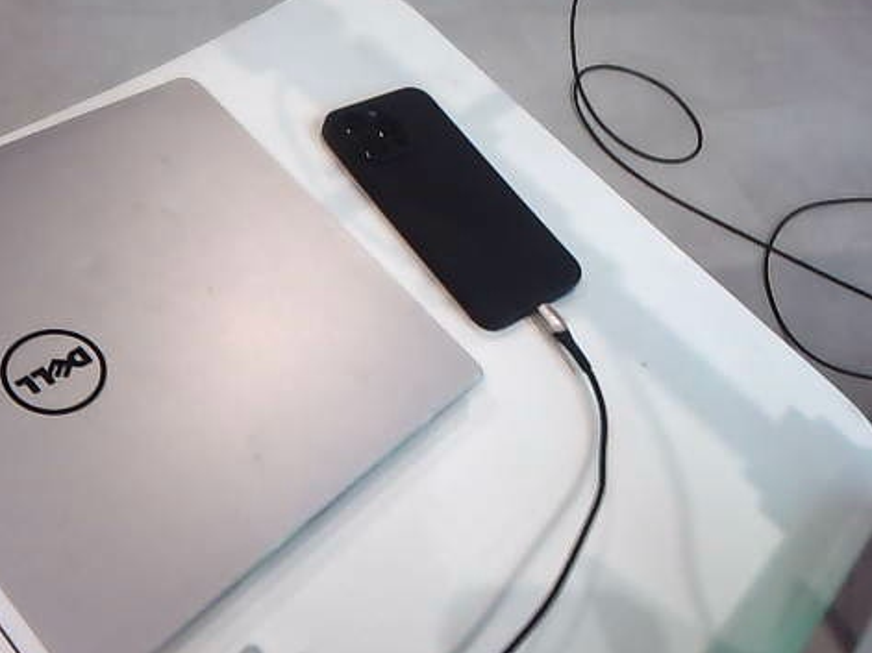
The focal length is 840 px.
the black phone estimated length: 6.4in
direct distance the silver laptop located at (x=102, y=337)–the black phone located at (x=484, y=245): 8.5in
